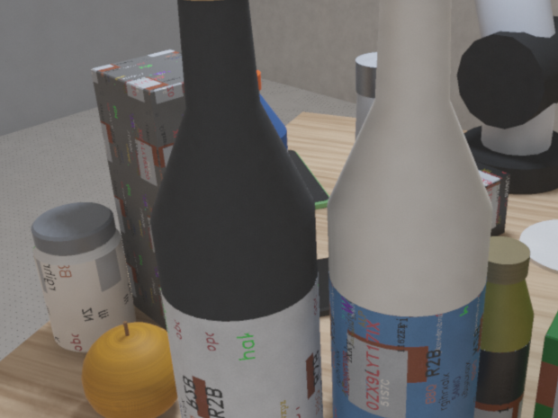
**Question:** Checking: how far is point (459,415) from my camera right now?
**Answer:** About 13.7 inches.

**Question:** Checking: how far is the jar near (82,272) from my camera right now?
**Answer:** About 20.0 inches.

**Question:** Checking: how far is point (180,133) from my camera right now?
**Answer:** About 12.1 inches.

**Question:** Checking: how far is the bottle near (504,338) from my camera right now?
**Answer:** About 15.3 inches.

